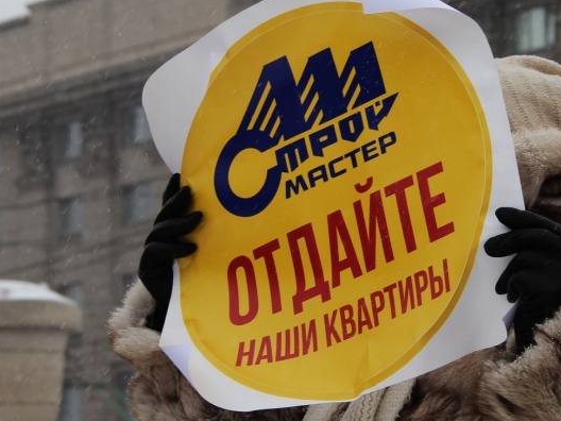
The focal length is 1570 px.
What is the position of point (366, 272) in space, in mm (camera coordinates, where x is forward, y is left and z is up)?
(2422, -131, -96)

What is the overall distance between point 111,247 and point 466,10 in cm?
1387

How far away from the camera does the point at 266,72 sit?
2576 mm

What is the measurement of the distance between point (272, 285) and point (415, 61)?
1.44 feet

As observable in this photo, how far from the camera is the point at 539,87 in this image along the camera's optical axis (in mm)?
2642

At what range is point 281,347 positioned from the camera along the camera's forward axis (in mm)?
2497

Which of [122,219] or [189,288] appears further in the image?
[122,219]

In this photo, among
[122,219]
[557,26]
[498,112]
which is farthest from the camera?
[122,219]

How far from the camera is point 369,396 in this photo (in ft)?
8.60

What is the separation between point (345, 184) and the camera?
2.46 m

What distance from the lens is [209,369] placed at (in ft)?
8.35

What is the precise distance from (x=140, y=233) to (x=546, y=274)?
138ft

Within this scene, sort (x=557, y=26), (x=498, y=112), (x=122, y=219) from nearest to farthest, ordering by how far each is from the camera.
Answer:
(x=498, y=112)
(x=557, y=26)
(x=122, y=219)

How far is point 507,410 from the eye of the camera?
2.34 metres

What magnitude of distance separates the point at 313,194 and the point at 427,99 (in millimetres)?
258

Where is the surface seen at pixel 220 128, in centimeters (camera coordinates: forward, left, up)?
(263, 10, 14)

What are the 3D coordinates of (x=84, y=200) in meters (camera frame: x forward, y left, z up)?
(47.12, 5.76, 0.31)

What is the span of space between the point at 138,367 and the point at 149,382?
0.03m

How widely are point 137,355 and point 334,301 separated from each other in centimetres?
45

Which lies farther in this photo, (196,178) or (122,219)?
(122,219)

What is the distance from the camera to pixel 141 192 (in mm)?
45574

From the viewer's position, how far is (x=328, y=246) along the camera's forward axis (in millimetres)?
2474

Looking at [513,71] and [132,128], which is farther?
[132,128]
